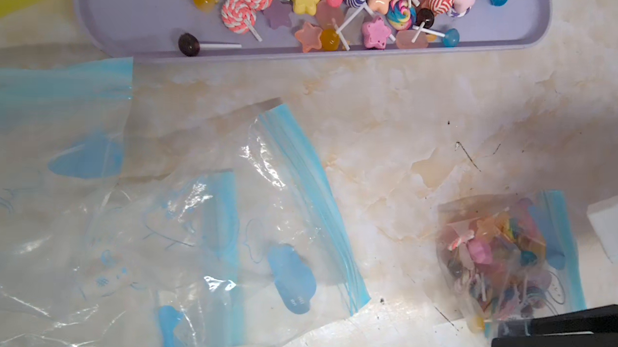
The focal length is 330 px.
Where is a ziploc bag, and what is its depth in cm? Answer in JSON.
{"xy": [507, 250], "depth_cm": 30.2}
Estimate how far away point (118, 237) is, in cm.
22.8
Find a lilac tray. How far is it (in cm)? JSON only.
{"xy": [138, 11], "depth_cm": 22.5}
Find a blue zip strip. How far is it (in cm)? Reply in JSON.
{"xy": [278, 121], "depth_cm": 25.1}
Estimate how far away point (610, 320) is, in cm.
21.1
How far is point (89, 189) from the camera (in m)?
0.222
